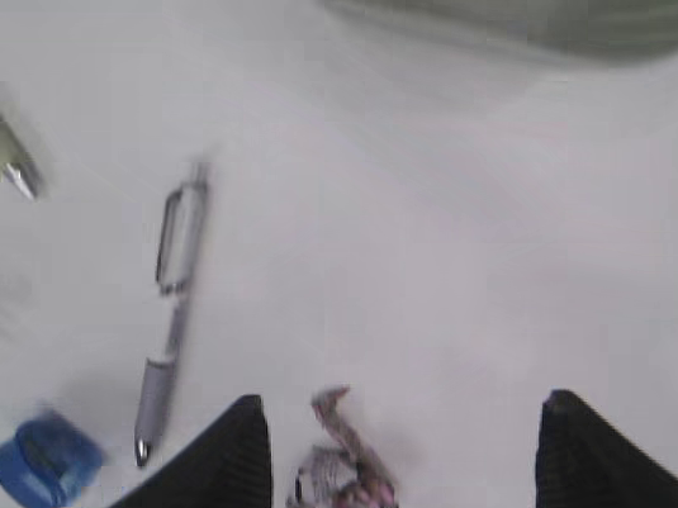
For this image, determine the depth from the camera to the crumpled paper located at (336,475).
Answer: Approximately 287 millimeters.
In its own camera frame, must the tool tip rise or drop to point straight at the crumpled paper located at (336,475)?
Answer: Down.
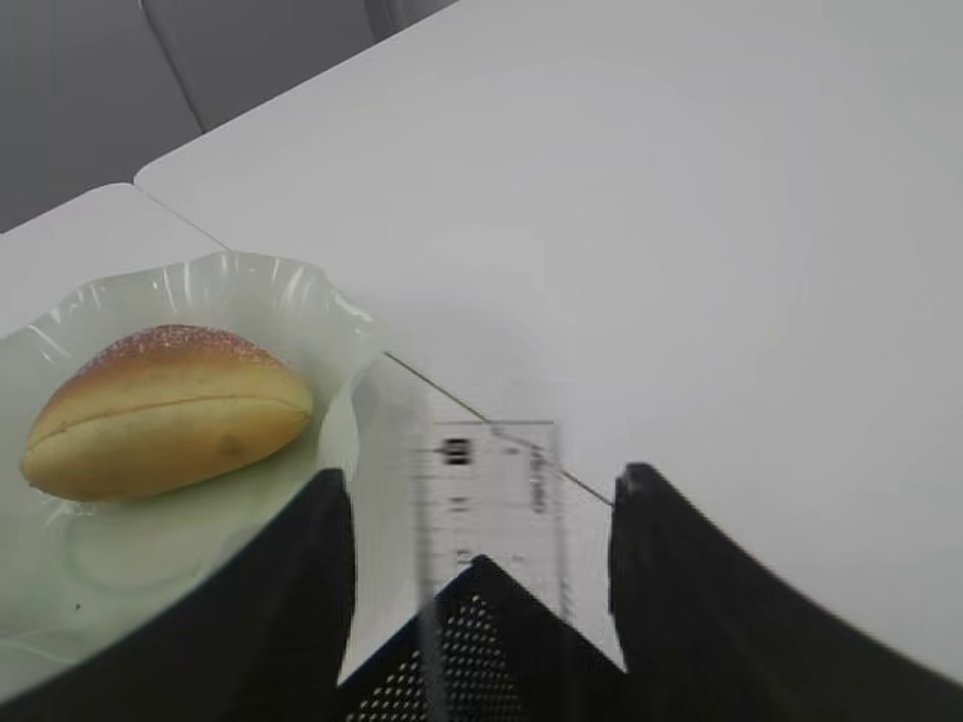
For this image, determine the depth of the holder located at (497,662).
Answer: Approximately 165 millimeters.
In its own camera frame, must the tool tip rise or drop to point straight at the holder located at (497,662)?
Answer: Down.
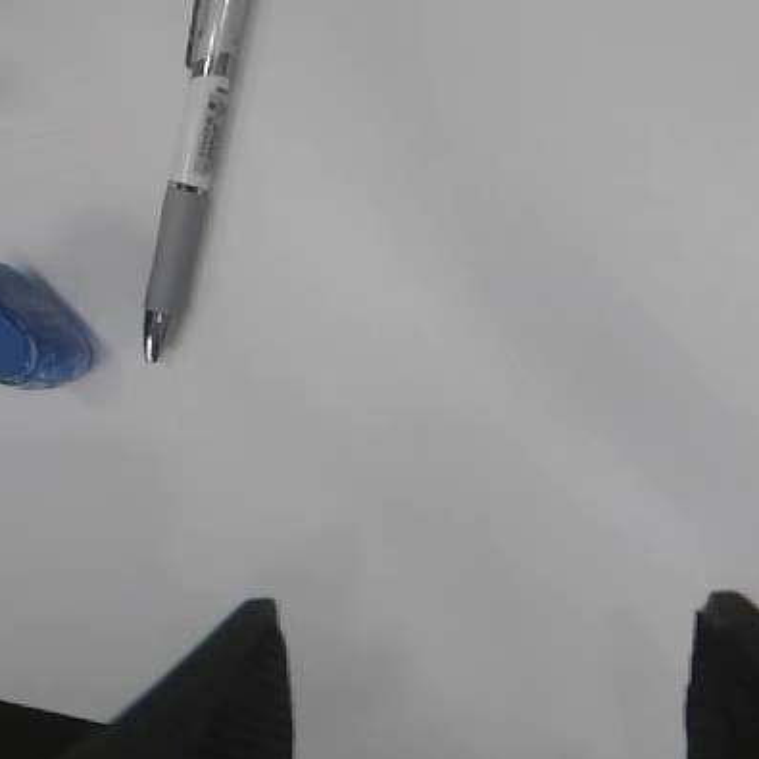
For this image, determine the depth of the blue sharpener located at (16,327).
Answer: Approximately 269 millimeters.
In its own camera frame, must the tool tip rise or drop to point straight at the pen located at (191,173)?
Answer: Up.
